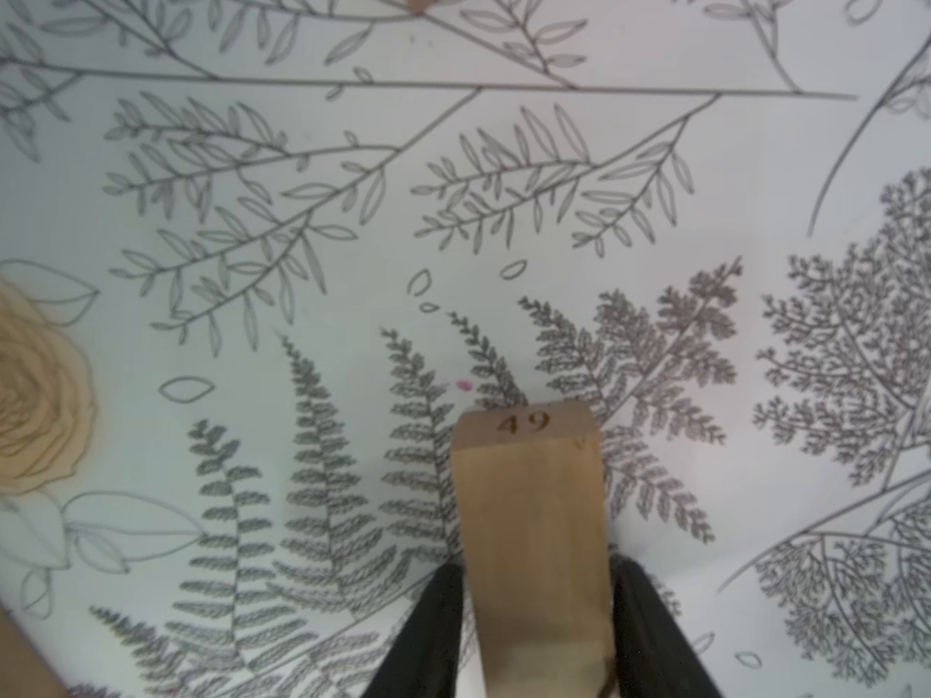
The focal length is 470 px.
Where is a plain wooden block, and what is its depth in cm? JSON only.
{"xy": [526, 454], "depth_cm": 8.2}
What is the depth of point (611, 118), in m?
0.079
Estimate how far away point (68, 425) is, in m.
0.085
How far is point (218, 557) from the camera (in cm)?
9.2
